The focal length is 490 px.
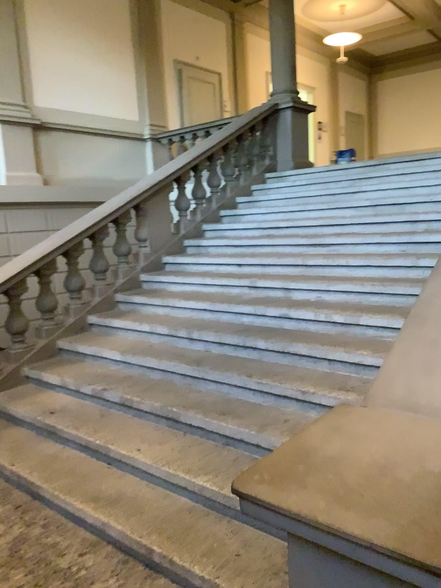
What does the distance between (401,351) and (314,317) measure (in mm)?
1765

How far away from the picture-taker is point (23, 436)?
333cm

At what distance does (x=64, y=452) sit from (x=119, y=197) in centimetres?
265

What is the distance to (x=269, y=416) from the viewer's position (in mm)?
2717

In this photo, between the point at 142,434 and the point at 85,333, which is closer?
the point at 142,434

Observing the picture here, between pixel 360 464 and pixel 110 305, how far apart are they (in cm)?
381

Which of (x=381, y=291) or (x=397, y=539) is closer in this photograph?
(x=397, y=539)

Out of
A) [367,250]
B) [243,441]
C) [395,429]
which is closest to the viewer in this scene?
[395,429]

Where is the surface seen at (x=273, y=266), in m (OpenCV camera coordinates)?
(0.48, -0.19, 4.33)

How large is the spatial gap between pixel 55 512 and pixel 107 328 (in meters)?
1.82

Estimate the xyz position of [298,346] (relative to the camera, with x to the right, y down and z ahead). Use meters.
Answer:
(0.51, 0.38, 3.18)

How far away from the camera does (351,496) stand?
1033mm

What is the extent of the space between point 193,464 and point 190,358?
1012mm

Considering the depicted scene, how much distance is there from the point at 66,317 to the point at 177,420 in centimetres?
189

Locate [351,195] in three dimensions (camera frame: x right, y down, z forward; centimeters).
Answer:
(134, -94, 498)

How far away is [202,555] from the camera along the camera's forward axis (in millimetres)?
2082

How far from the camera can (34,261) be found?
4.16 m

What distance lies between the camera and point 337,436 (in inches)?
51.0

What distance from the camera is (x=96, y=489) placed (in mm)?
2652

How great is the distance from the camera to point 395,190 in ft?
15.4

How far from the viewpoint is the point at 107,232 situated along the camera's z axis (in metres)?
4.77

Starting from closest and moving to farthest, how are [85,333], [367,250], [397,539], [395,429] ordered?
1. [397,539]
2. [395,429]
3. [367,250]
4. [85,333]

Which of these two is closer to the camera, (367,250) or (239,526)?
(239,526)
